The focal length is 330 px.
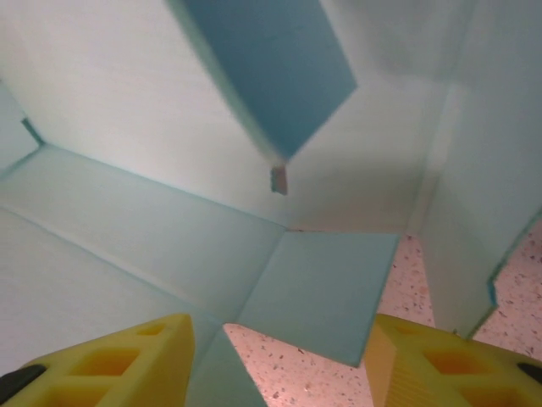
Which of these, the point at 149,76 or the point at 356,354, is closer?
the point at 356,354

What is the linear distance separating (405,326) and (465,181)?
3.8 cm

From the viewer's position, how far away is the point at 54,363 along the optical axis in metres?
0.07

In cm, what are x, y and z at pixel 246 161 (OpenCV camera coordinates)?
(-1.0, -1.7, 12.1)

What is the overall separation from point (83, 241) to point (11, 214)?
43 mm

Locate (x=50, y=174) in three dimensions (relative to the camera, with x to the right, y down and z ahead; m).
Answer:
(-0.109, -0.016, 0.161)

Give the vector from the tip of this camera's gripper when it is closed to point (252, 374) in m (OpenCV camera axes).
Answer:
(-0.013, 0.066, 0.105)

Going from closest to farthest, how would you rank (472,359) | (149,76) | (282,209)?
(472,359), (149,76), (282,209)

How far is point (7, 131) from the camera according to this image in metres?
0.16

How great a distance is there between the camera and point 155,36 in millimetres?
98

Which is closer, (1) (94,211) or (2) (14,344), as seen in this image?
(2) (14,344)

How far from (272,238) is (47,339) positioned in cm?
8.8

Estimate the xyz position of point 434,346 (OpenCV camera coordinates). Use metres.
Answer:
(0.035, 0.030, 0.070)

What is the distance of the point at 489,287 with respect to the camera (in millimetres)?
64

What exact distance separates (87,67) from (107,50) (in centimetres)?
1.4

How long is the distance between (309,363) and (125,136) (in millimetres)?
155

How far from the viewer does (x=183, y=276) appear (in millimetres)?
126

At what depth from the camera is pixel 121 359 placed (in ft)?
0.24

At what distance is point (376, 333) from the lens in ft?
0.27

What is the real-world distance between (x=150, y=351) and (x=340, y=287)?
0.178 ft

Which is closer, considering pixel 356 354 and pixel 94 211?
pixel 356 354

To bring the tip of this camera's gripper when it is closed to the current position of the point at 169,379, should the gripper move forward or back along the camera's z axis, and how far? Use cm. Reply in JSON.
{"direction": "back", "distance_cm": 1.7}

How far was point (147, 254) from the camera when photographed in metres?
0.13

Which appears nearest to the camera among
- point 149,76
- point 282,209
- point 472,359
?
point 472,359

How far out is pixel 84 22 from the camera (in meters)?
0.10

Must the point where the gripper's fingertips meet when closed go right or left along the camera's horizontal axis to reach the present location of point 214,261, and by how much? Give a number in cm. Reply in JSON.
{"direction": "left", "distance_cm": 2.4}

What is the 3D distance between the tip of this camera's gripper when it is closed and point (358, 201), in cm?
5.2
